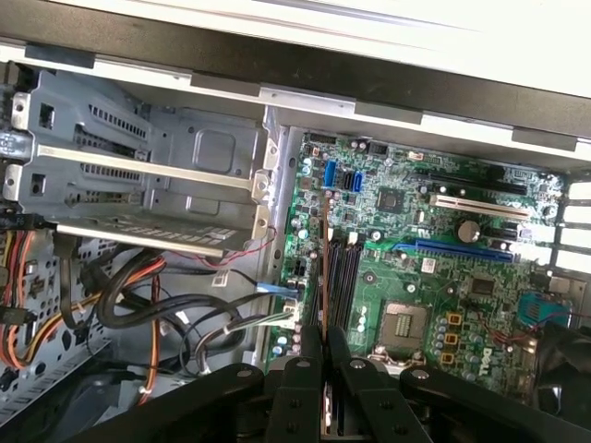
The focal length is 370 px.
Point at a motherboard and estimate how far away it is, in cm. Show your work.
Position in the image: (436, 249)
Edges: (286, 245), (545, 283)
Apparent size = √((545 − 286)² + (283 − 245)²) = 262 px
True size ≈ 23.7 cm
Depth = focal length × true size / apparent size = 370 × 23.7 / 262 = 33.5 cm
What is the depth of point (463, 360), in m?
0.335
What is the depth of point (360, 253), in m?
0.320
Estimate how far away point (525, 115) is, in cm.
16.6
